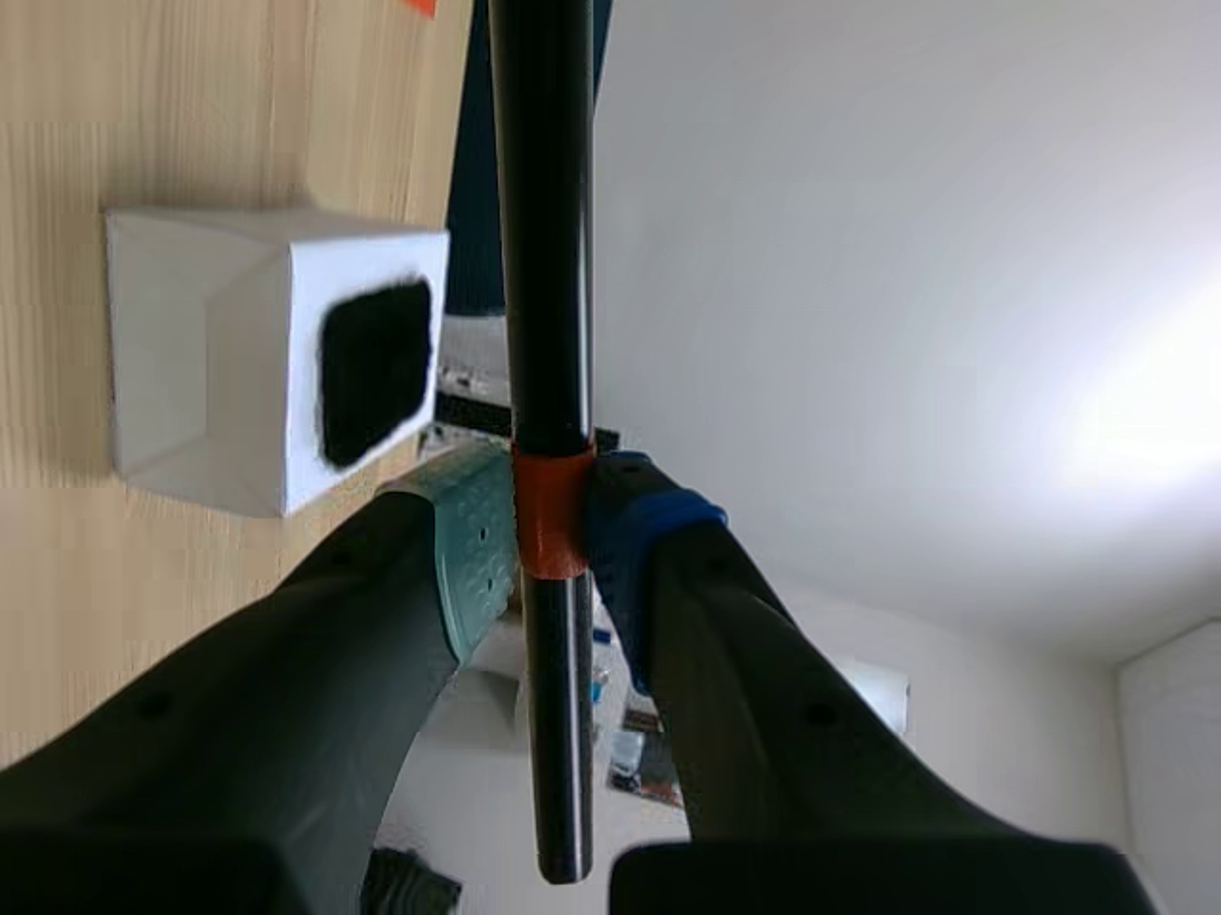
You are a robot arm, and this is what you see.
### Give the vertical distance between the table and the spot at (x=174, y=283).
It's 29 mm up.

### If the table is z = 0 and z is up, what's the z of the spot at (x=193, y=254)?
Its height is 37 mm.

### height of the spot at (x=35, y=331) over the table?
It's 0 mm up.

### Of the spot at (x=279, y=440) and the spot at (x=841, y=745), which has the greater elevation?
It's the spot at (x=841, y=745).

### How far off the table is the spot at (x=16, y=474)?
It's 0 mm up.

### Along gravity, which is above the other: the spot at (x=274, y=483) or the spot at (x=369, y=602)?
It's the spot at (x=369, y=602).

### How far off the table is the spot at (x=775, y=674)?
It's 250 mm up.

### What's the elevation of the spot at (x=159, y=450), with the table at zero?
Its height is 22 mm.

